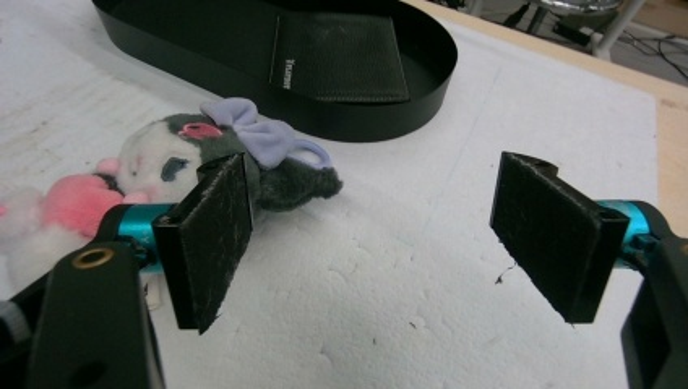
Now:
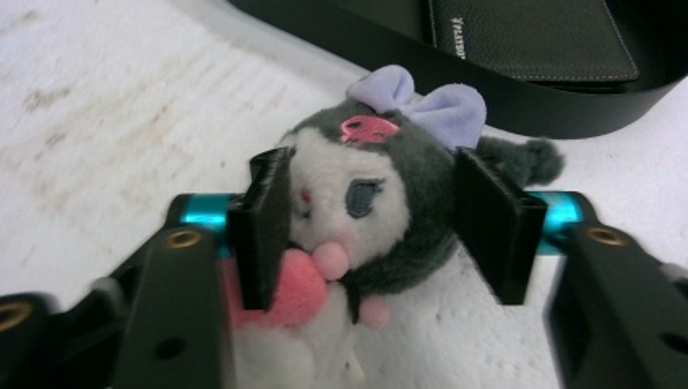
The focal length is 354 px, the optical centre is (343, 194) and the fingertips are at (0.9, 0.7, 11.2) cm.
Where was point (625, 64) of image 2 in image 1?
[401, 90]
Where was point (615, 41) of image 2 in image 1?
[398, 75]
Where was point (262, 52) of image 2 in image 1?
[138, 84]
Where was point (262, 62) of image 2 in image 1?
[136, 91]
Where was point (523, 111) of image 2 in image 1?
[333, 124]
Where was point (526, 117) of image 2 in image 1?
[336, 128]
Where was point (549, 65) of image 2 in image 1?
[349, 91]
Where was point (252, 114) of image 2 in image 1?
[120, 127]
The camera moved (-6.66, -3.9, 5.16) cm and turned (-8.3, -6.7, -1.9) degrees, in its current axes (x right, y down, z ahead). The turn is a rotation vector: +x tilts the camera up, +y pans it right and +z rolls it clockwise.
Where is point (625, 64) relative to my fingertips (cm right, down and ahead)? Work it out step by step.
In image 1: (401, 90)
Lens distortion: small
With the camera's turn undone = (401, 90) rotated by (8.3, 6.7, 1.9) degrees = (454, 30)
Parallax in x = 454 - 625 = -171 px
Pixels from centre = 454 - 343 = 111 px
Depth = (focal length * move right - pixels from centre * move ahead) / parallax = (354 * (-6.66) - 111 * 5.16) / (-171) = (-2357.64 - 572.76) / (-171) = -2930.4 / (-171) = 17.1 cm
Right of the camera ≈ 13.8 cm
Down from the camera ≈ -6.4 cm
From the fingertips = (right, down, depth) - fingertips = (13.8, -6.4, 17.1) - (0.9, 0.7, 11.2) = (12.9, -7.1, 5.9) cm
Is that point where the fingertips would close? no
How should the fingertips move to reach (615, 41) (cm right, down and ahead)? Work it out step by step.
In image 1: (398, 75)
Lens distortion: small
With the camera's turn undone = (398, 75) rotated by (8.3, 6.7, 1.9) degrees = (452, 13)
Parallax in x = 452 - 615 = -163 px
Pixels from centre = 452 - 343 = 109 px
Depth = (focal length * move right - pixels from centre * move ahead) / parallax = (354 * (-6.66) - 109 * 5.16) / (-163) = (-2357.64 - 562.44) / (-163) = -2920.08 / (-163) = 17.9 cm
Right of the camera ≈ 13.9 cm
Down from the camera ≈ -7.8 cm
From the fingertips = (right, down, depth) - fingertips = (13.9, -7.8, 17.9) - (0.9, 0.7, 11.2) = (13.0, -8.5, 6.7) cm
Is that point where the fingertips would close? no
